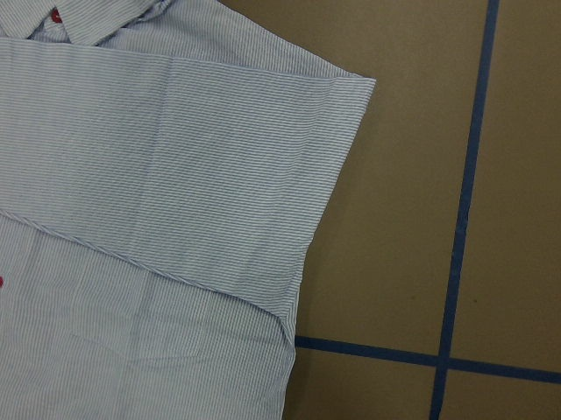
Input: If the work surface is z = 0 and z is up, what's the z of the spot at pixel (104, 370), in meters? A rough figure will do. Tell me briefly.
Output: It's 0.00 m up.
